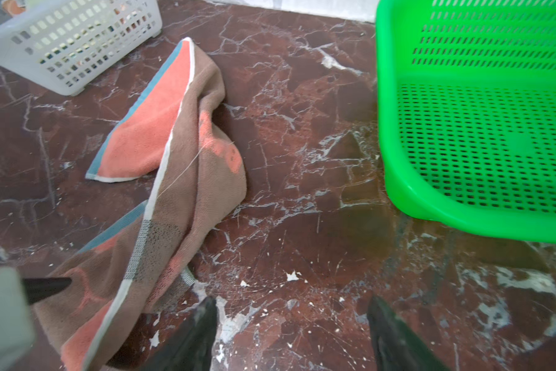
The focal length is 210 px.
Q1. Suppose the image is cut in two down the middle and only the right piece is saved. Is the part of the green basket at 487,66 in the saved piece? Answer in JSON.
A1. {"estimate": "yes"}

Q2. Seen through the front of a slide of this image, which side holds the white basket at 67,39, right or left? Answer in JSON.
A2. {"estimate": "left"}

